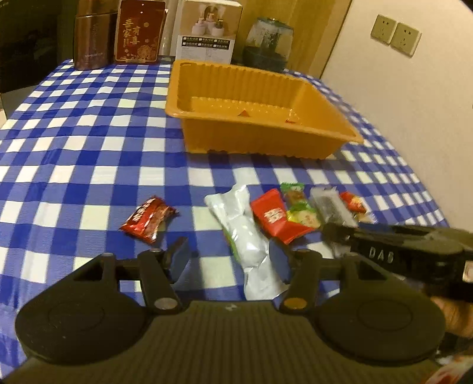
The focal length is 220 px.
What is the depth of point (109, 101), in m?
0.310
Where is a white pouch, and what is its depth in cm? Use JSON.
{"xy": [245, 233], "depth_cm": 18.2}
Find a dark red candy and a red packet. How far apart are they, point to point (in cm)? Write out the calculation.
Dark red candy: at (148, 219), depth ≈ 17.9 cm
Red packet: at (275, 216), depth ≈ 19.7 cm
Difference in the image plane ≈ 11.1 cm
Depth difference = 19.7 − 17.9 = 1.8 cm
Total distance = √(difference in the image plane² + depth difference²) = √(11.1² + 1.8²) = 11.2 cm
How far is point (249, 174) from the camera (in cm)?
26.7
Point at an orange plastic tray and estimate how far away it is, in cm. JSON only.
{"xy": [328, 121], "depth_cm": 33.7}
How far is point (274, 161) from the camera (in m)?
0.295
